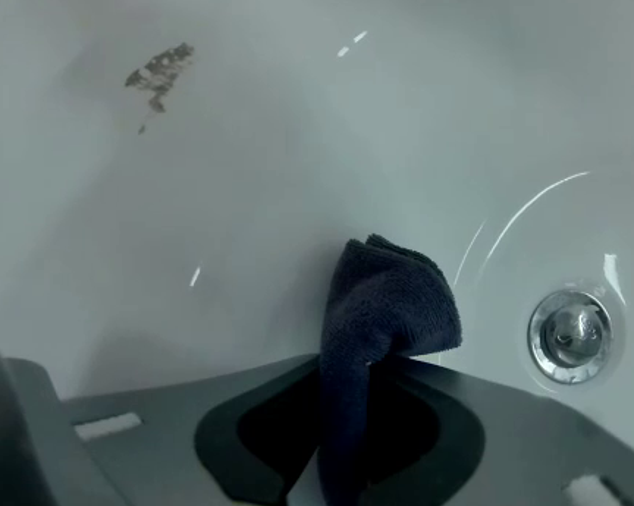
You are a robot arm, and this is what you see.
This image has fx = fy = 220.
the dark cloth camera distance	8.7 centimeters.
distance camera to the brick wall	Not in this picture.
